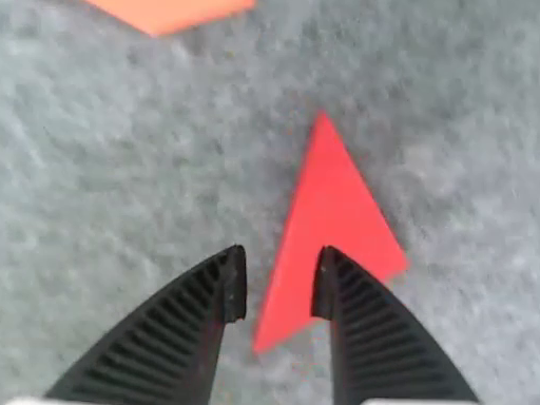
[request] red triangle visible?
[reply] Yes.
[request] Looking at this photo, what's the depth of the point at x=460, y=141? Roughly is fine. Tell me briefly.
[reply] 176 mm, roughly.
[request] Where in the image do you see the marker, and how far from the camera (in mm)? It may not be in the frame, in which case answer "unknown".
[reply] unknown
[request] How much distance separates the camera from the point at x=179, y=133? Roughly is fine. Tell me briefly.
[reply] It's about 168 mm away.
